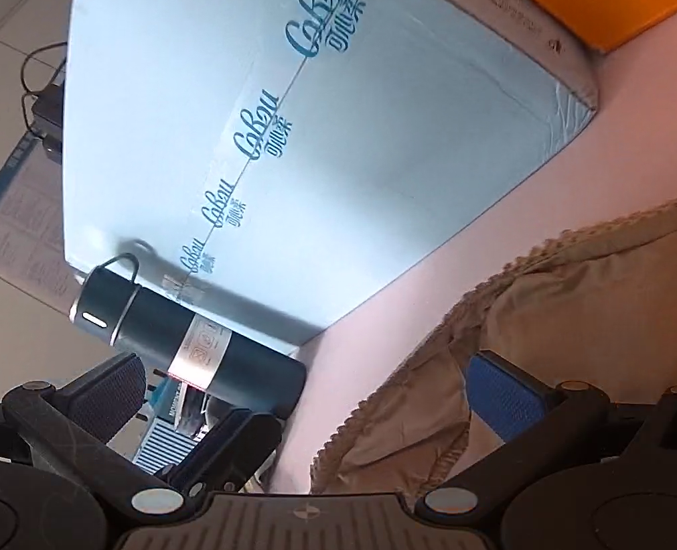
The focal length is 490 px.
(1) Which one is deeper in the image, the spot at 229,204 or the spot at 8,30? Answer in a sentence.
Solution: Comparing the spot at 229,204 and the spot at 8,30, the more distant object is the spot at 8,30.
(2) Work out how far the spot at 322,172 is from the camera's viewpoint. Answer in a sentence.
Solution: The camera is separated from the spot at 322,172 by 297 mm.
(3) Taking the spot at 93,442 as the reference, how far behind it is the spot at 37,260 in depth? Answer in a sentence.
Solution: How much farther the spot at 37,260 is than the spot at 93,442 from the camera: 2091 mm.
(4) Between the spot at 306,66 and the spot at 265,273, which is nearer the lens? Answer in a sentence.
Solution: Measured from the camera, the closer of the spot at 265,273 and the spot at 306,66 is the spot at 306,66.
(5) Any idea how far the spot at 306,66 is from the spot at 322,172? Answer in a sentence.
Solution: The actual distance between the spot at 306,66 and the spot at 322,172 is close to 75 mm.
